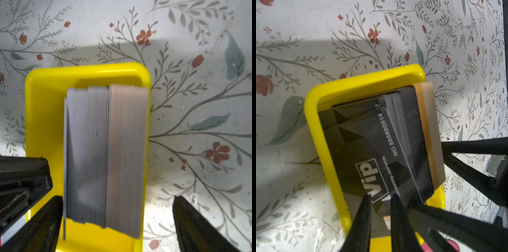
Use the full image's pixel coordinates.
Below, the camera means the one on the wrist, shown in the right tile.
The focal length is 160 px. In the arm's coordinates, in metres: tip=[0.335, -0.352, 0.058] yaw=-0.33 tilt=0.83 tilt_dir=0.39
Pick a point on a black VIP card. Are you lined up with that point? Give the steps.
Black VIP card: pixel (355, 144)
Going straight down, the gripper lands at: (379, 204)
Error right in the image ≈ -0.012 m
Error up in the image ≈ 0.035 m
Image right, in the arm's axes = (cos(yaw), sin(yaw)) = (cos(-0.33), sin(-0.33)) = (0.946, -0.324)
Image up, in the arm's axes = (-sin(yaw), cos(yaw)) = (0.324, 0.946)
Move = error right × image right + error up × image up = -0.012 × (0.946, -0.324) + 0.035 × (0.324, 0.946) = (0.000, 0.037) m
Goal = tip + move = (0.335, -0.352) + (0.000, 0.037) = (0.335, -0.315) m
Length of the move = √(0.000² + 0.037²) = 0.037 m
Lined up (within 0.02 m)? 0.037 ≥ 0.02, so no
